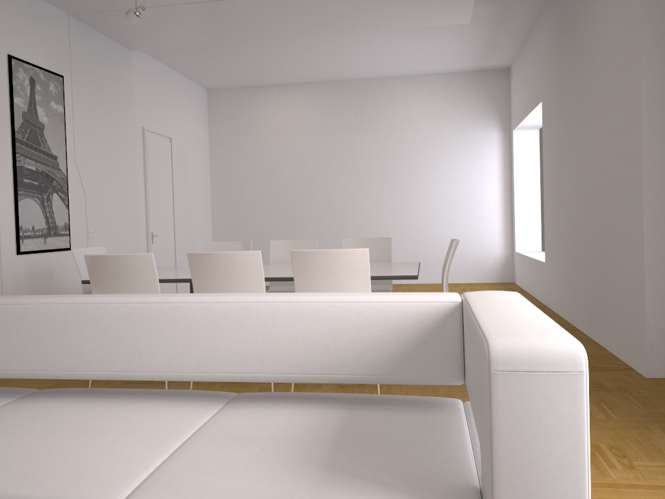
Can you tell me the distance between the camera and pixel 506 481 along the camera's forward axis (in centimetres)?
107

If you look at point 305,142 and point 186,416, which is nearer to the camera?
point 186,416

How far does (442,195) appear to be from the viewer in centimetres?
962

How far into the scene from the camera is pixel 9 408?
1.84m

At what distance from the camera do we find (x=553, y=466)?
106 cm

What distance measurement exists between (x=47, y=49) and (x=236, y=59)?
3196mm

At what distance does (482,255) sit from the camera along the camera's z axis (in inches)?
376

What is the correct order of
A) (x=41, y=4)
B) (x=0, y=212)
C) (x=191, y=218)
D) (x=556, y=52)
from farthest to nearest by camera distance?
(x=191, y=218) > (x=556, y=52) > (x=41, y=4) > (x=0, y=212)

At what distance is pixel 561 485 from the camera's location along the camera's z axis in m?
1.06

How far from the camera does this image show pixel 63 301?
6.34 ft

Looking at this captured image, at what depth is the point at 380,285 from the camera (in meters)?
5.38

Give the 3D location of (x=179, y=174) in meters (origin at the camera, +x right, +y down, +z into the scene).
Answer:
(-2.39, -0.98, 8.99)

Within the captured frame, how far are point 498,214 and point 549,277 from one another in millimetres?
2910

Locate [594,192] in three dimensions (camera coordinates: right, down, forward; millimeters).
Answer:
(2203, -376, 4841)

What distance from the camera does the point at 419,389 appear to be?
12.1 ft

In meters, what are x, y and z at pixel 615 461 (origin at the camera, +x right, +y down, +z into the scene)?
(1.24, 0.98, 2.52)

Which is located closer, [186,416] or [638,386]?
[186,416]

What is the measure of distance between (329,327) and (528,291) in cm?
695

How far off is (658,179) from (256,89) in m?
7.54

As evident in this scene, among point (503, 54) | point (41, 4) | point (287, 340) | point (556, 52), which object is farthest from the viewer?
point (503, 54)

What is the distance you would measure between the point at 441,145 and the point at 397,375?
8.29 m

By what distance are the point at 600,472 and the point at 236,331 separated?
5.59 feet

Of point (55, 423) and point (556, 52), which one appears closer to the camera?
point (55, 423)
